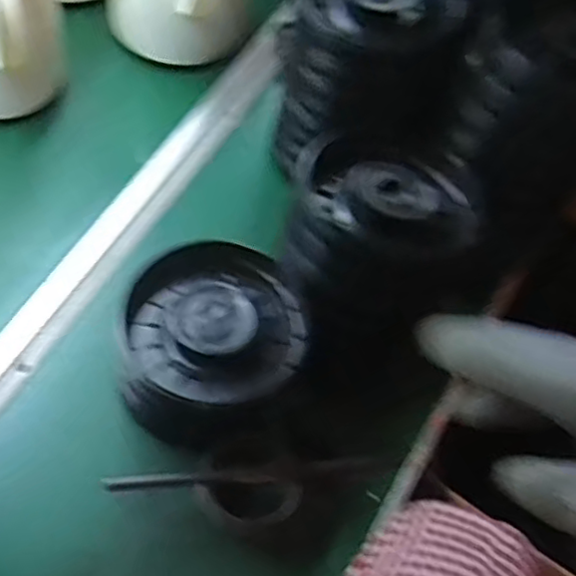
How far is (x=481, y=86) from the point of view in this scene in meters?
0.615

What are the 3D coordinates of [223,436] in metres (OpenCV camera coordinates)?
(-0.053, 0.121, 0.520)

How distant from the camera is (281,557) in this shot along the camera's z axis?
0.534m

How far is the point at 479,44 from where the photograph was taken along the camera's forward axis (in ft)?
2.017

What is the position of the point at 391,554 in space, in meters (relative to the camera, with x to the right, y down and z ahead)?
(0.079, 0.209, 0.510)

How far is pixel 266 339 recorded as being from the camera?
0.499 m

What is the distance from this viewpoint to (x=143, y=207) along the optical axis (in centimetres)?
66.0

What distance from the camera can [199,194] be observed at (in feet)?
2.276

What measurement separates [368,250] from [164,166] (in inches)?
10.24

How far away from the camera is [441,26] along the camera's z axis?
24.87 inches

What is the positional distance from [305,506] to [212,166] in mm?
375

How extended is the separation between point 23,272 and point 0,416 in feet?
0.575

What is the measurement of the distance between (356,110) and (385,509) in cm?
38.0

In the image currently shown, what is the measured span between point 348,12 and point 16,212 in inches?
14.04

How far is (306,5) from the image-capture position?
0.622m

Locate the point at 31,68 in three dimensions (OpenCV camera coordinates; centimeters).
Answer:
(-25.0, -20.8, 64.5)

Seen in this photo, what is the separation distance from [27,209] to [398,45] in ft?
1.238

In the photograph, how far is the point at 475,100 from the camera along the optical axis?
2.023ft
